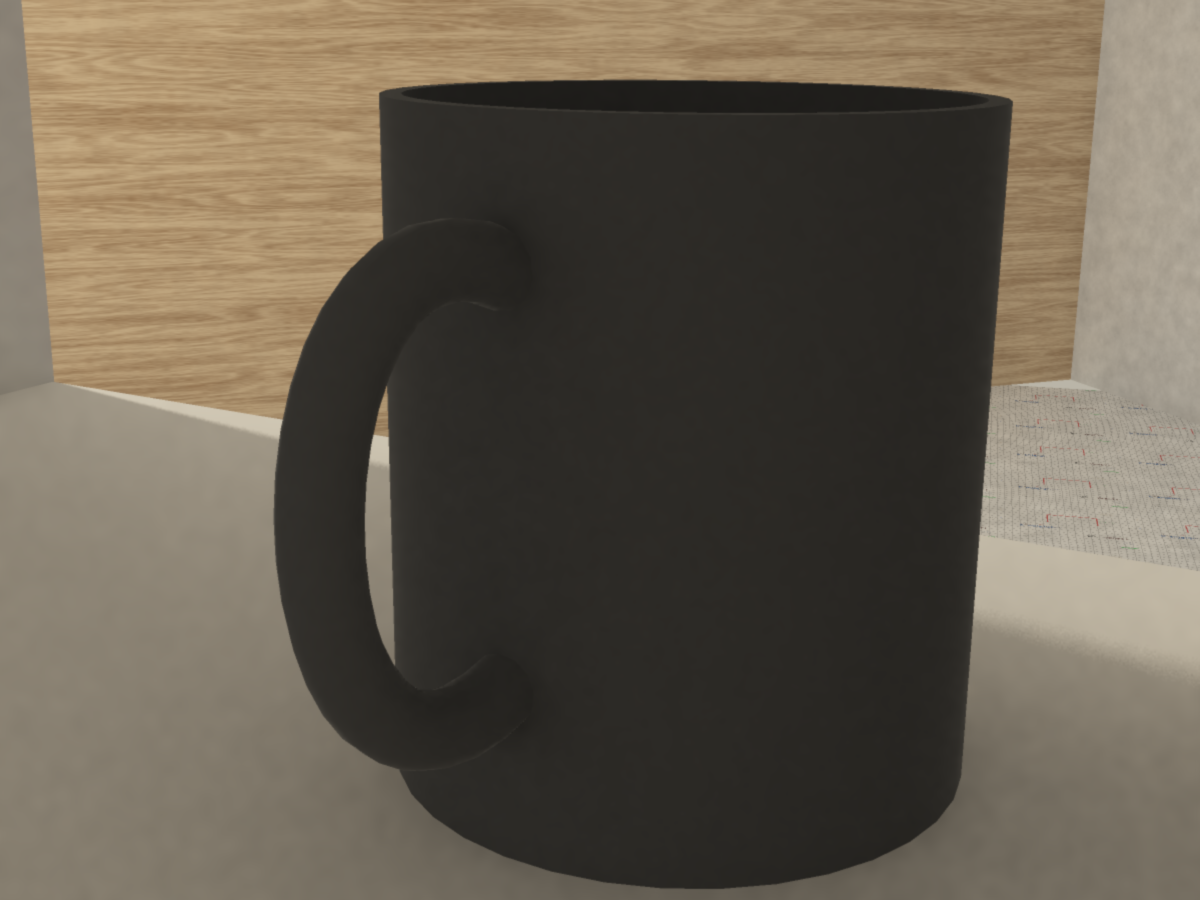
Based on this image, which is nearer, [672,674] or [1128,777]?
[672,674]

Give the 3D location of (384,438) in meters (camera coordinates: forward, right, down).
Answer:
(0.421, -0.057, -0.003)

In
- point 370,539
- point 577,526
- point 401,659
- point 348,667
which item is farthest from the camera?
point 370,539

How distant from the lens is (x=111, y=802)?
0.750ft

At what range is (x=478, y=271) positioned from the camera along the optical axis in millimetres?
183

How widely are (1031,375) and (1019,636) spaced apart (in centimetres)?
467.0

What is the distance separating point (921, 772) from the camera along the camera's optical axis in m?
0.218

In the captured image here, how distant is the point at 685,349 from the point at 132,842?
103 mm

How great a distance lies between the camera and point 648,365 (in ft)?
0.621

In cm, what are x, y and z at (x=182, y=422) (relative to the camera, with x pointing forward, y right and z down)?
(43.5, -11.4, -0.8)

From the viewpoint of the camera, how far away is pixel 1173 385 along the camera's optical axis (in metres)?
4.420

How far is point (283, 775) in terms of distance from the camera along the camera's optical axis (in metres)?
0.237

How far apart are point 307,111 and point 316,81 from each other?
0.075 meters

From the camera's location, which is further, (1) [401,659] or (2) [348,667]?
(1) [401,659]

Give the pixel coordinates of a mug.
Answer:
[658,468]

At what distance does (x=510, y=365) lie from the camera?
0.642ft

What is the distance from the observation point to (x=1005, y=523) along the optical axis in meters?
3.487

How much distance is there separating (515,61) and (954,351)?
3.911 metres
